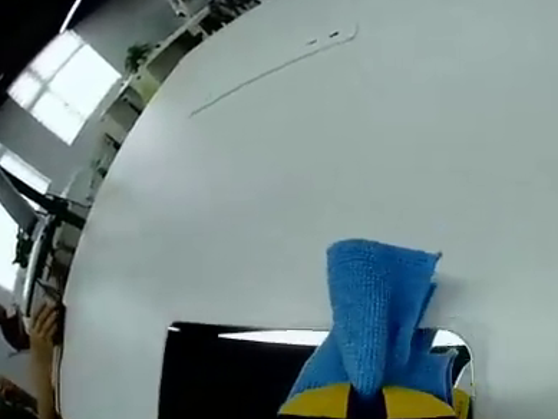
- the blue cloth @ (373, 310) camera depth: 0.100 m
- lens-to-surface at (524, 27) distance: 0.180 m
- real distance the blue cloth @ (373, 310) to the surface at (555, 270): 0.093 m
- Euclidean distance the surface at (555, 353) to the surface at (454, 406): 0.053 m
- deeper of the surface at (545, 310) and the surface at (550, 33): the surface at (550, 33)
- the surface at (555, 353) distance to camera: 0.076 m
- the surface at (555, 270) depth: 0.093 m
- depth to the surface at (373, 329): 0.097 m
